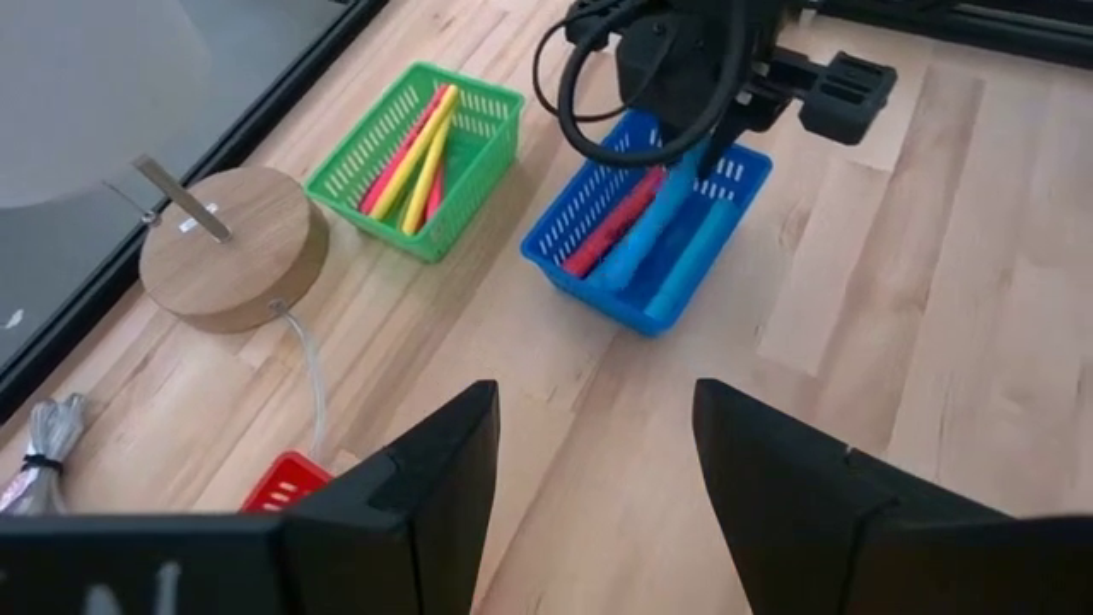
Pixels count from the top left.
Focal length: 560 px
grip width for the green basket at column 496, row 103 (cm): 11.9
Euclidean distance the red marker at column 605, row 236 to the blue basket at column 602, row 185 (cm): 4.0
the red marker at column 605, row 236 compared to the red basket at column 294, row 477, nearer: red basket
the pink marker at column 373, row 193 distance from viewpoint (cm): 45.5
